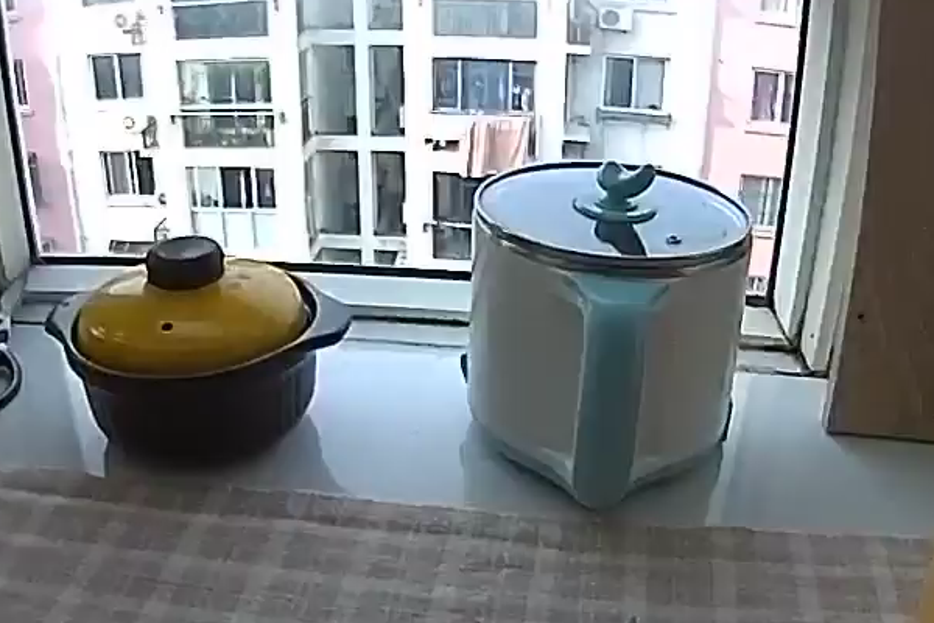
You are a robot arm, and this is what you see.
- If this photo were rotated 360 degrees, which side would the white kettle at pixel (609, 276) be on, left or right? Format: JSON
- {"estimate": "right"}
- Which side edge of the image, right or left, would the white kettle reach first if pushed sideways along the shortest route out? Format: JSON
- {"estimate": "right"}
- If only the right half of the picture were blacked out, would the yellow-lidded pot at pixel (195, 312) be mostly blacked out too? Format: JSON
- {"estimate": "no"}
